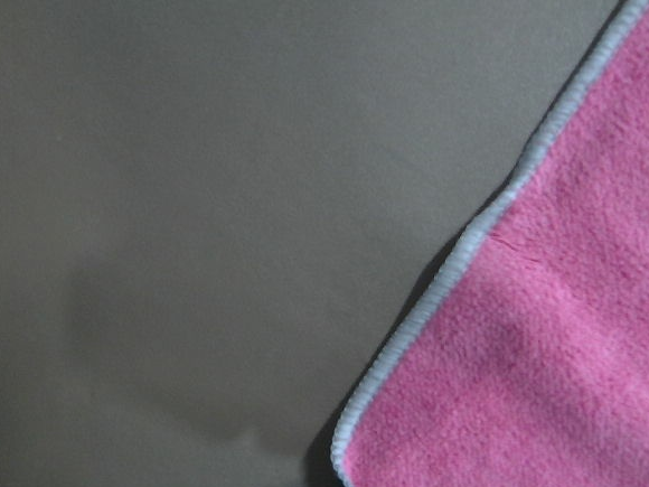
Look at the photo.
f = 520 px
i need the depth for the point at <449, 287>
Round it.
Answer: 16 cm
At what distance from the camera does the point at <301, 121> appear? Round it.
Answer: 16 cm
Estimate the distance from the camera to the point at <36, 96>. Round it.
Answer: 16 cm
